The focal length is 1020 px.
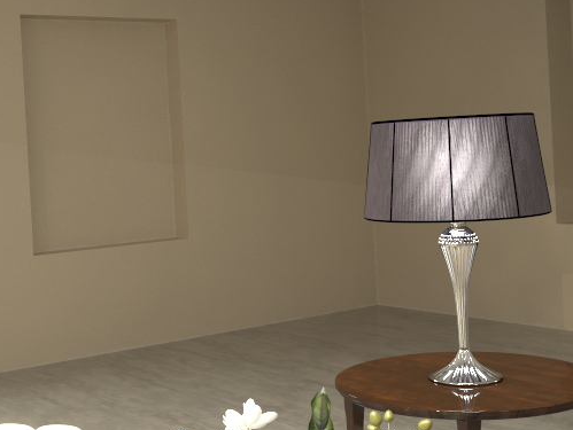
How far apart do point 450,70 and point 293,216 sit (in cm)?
137

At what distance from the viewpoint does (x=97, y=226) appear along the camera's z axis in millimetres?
5938

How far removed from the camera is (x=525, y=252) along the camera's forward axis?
20.3 feet

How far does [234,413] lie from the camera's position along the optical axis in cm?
139

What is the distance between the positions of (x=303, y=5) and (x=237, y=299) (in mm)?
1994

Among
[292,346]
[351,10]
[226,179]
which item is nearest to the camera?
[292,346]

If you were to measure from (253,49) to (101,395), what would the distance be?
102 inches

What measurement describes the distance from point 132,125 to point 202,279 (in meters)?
1.04

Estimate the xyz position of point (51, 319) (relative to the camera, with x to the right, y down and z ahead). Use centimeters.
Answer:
(-131, 58, 561)

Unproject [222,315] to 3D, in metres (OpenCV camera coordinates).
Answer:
(-0.40, 0.63, 6.35)

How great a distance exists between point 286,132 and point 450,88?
3.53ft

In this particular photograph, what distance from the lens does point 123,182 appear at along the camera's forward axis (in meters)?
6.05

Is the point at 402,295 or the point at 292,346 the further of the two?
the point at 402,295

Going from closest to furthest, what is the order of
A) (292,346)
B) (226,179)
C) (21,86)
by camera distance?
(21,86) < (292,346) < (226,179)

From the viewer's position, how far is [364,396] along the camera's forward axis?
258 cm

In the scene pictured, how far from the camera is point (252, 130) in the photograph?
21.2 feet

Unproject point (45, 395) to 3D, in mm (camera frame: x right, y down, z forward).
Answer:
(-1164, 870, 4878)

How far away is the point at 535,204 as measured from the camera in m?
2.54

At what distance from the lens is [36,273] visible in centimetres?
554

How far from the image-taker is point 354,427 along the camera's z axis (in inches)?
107

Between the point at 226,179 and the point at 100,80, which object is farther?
the point at 226,179

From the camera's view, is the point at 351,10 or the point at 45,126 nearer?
the point at 45,126

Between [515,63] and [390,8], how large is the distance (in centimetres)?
109
